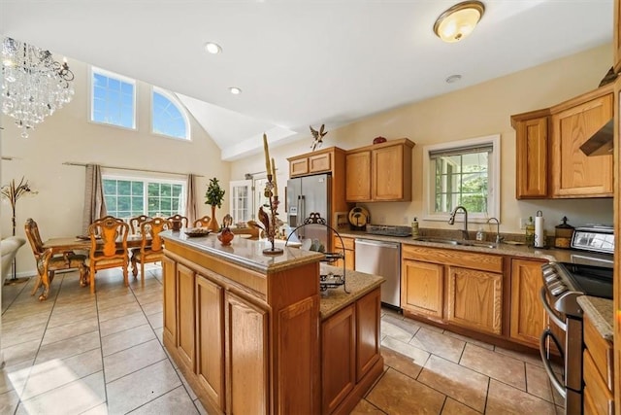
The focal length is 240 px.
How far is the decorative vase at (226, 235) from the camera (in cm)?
153.4
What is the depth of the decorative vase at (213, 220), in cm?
227.0
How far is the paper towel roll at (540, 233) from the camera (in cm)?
219.3
